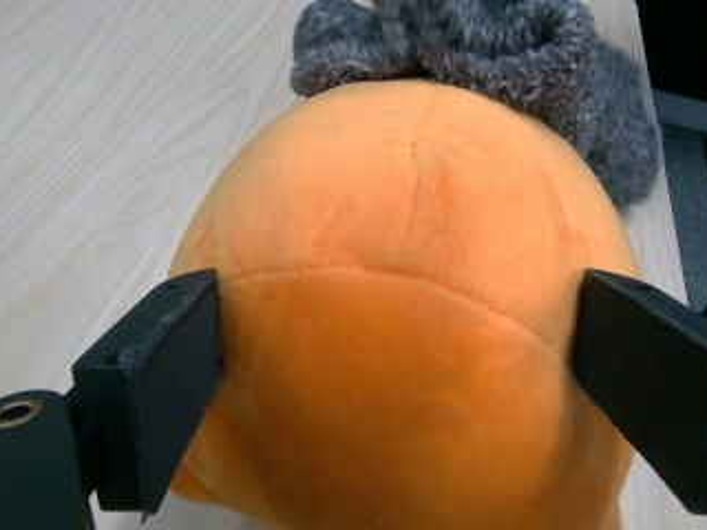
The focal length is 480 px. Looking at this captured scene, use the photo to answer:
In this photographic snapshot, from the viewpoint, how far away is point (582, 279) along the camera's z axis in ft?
0.30

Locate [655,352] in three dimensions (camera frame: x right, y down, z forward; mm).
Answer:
(44, 13, 69)

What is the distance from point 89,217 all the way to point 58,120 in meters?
0.09

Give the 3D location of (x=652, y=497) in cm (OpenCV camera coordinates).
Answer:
(9.5, 7.4, 15.1)

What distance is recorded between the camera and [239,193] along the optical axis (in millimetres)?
97

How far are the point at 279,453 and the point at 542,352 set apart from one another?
0.05m

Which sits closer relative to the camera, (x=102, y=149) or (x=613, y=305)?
(x=613, y=305)

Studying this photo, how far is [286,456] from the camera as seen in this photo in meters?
0.09

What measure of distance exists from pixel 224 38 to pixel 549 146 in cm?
28.4

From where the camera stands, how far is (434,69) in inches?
5.53

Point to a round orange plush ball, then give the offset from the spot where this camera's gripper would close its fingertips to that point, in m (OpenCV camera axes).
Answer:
[407,221], offset (-0.001, -0.015, -0.028)

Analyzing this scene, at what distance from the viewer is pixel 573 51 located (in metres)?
0.12

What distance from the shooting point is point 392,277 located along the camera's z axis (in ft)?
0.27

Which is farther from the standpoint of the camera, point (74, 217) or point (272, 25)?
point (272, 25)

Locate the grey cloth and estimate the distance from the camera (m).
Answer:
(507,43), 0.119 m

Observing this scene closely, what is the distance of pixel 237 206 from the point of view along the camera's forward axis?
9.5 cm

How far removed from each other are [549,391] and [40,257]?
213 mm

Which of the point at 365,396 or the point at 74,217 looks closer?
the point at 365,396

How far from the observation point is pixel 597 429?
8.6 centimetres
